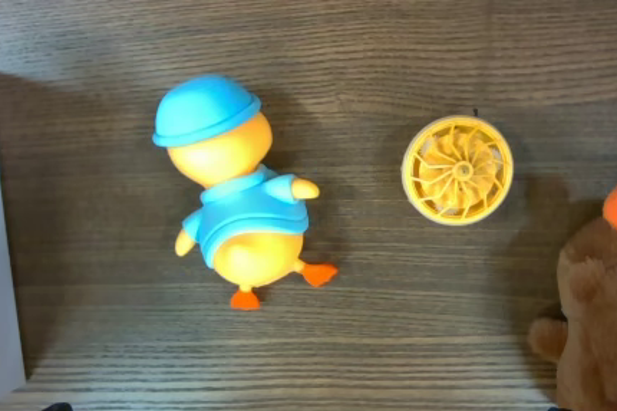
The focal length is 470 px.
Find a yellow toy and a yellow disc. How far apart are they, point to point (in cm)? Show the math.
Yellow toy: pixel (248, 224), depth ~ 21.2 cm
Yellow disc: pixel (458, 165), depth ~ 21.9 cm
Gap across the image ~ 10.1 cm
Depth gap = 21.9 - 21.2 = 0.7 cm
Straight-line distance = sqrt(gap across the image**2 + depth gap**2) = sqrt(10.1**2 + 0.7**2) = 10.1 cm
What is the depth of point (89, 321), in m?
0.281
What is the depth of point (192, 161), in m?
0.217
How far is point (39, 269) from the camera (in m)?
0.279
